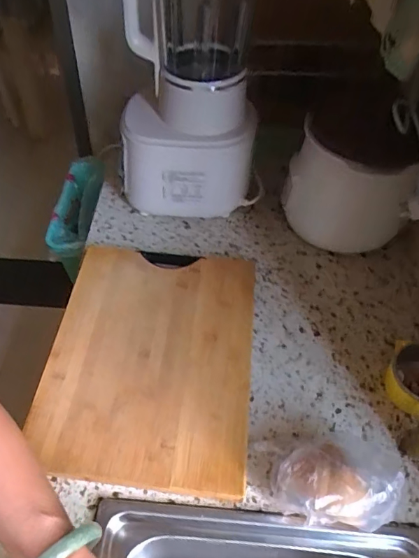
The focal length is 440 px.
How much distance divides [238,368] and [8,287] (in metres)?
1.390

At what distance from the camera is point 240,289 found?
722 mm

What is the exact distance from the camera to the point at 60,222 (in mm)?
942

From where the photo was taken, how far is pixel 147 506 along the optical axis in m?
0.506

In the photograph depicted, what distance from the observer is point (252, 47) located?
891 millimetres

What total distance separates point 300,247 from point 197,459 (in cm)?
44.8

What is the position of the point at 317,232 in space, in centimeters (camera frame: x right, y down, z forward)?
(19.0, -7.9, 82.9)

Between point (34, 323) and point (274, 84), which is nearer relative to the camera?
point (274, 84)

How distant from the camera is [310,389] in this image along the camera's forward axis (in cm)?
64.6

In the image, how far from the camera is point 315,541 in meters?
0.508

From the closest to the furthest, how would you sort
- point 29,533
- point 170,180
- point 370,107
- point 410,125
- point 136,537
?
point 29,533 → point 136,537 → point 410,125 → point 170,180 → point 370,107

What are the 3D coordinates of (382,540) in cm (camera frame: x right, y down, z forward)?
(20.4, 30.8, 50.8)

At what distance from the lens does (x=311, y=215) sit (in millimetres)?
809

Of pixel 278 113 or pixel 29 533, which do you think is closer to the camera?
pixel 29 533

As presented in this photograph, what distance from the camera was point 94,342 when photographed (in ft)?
2.094

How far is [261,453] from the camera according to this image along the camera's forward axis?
0.561 m

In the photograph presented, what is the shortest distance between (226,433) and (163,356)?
5.79 inches

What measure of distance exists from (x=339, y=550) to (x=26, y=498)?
39.7 cm

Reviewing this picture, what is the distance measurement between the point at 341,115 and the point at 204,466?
77.2cm

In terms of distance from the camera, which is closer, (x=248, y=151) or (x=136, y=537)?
(x=136, y=537)

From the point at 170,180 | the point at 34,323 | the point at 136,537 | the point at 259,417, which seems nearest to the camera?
the point at 136,537

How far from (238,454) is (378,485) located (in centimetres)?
15.9

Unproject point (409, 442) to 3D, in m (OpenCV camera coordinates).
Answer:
(0.259, 0.214, 0.579)
